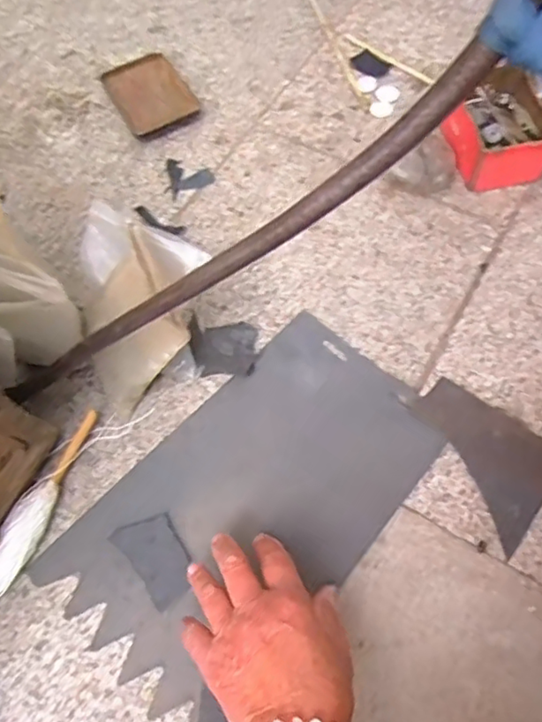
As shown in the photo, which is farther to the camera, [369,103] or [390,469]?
[369,103]

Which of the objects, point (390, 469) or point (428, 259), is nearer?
point (390, 469)

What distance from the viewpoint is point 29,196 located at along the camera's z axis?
61.4 centimetres

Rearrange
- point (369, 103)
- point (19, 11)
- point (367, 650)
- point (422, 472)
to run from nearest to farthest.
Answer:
point (367, 650)
point (422, 472)
point (369, 103)
point (19, 11)

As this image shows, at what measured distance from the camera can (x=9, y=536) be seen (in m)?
0.44

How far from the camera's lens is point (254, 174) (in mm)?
620

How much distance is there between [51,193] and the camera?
0.62m

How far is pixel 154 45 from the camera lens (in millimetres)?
710

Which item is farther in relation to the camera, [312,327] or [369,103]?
[369,103]

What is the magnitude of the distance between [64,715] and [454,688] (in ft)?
0.93

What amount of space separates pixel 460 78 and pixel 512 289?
355 mm

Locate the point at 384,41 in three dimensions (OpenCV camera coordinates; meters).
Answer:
(0.138, -0.389, 0.691)

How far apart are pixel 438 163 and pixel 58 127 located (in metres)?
0.43

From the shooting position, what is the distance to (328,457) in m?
0.48

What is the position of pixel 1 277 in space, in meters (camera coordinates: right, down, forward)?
(-0.200, -0.062, 0.421)

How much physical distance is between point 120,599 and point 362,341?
302mm

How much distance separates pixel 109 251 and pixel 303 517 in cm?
28.9

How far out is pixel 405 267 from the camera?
562 mm

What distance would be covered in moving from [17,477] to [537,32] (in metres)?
0.45

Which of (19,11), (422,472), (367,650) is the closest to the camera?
(367,650)

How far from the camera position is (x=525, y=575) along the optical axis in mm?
428

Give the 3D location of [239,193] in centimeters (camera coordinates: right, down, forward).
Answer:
(-3.4, -18.0, 61.2)

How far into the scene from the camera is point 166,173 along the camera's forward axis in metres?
0.62
